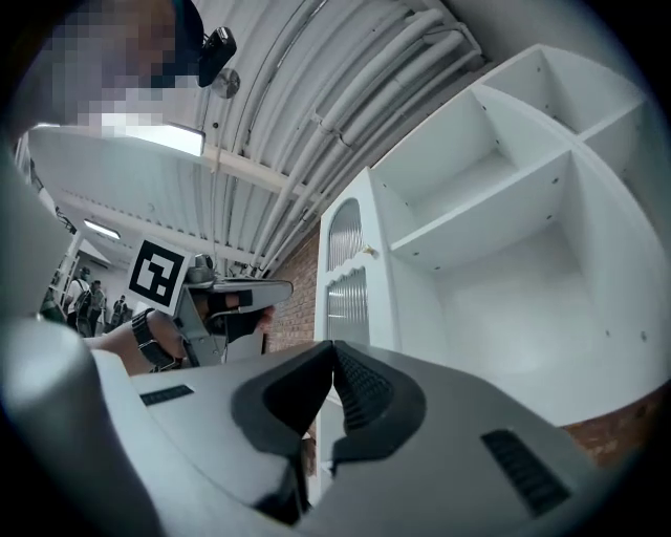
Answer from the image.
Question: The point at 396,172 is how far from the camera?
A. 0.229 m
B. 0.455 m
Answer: B

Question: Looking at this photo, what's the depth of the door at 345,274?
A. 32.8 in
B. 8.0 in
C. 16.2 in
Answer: C

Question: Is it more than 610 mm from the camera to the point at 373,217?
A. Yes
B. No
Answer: B

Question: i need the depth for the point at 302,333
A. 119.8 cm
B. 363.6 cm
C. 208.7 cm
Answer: A

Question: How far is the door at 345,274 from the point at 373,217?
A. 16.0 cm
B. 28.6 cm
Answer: A

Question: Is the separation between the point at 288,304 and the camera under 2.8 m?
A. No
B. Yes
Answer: B

